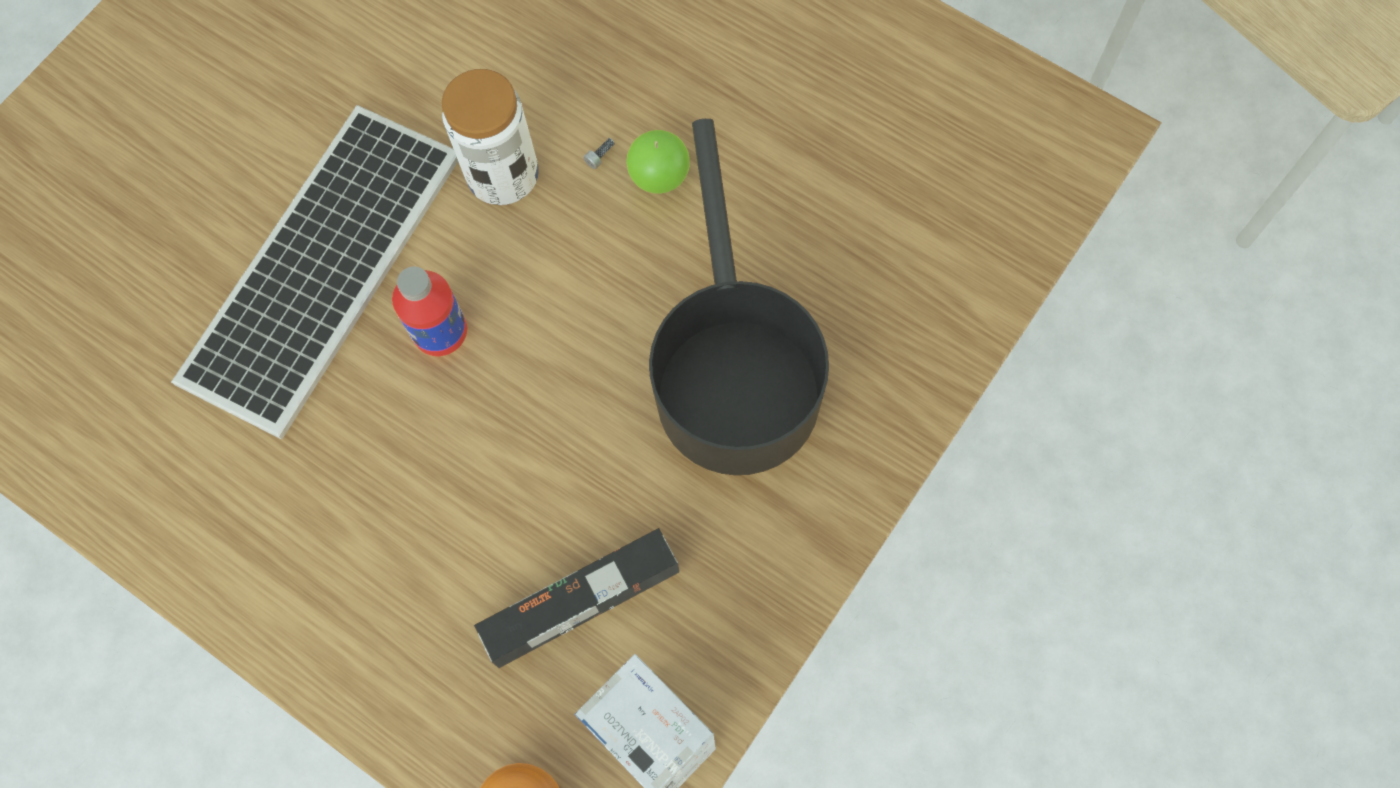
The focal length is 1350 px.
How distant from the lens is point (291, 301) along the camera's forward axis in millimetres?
1393

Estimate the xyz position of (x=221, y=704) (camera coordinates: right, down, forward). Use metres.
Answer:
(-0.769, 0.499, 2.173)

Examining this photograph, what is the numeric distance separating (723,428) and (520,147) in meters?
0.348

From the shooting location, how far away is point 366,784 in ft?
6.977

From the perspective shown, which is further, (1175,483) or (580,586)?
(1175,483)

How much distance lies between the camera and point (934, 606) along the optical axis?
2.199 meters

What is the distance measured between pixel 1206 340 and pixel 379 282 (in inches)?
60.19

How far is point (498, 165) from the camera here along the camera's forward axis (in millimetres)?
1358

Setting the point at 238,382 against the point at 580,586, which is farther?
the point at 238,382

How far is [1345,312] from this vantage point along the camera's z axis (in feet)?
7.718

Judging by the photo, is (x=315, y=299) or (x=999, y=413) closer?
(x=315, y=299)

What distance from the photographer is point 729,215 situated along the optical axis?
1.431 metres

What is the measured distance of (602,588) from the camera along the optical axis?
125.8 centimetres

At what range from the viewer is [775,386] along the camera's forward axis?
1.362 m

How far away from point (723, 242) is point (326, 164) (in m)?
0.453

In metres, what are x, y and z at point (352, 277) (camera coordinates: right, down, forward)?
(-0.360, -0.121, 1.402)

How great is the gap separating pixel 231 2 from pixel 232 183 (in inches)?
9.13
